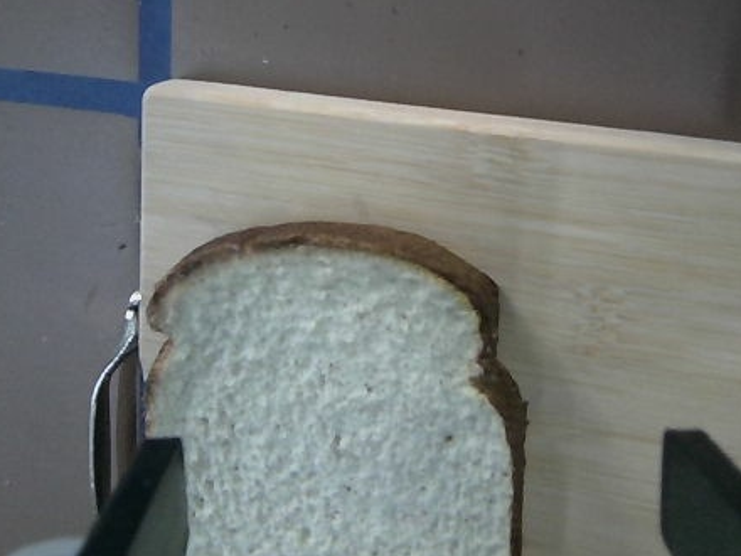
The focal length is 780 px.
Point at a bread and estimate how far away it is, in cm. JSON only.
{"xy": [341, 400], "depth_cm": 19.8}
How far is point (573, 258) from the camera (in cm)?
18.9
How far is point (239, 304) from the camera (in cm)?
20.0
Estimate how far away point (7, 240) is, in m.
0.246
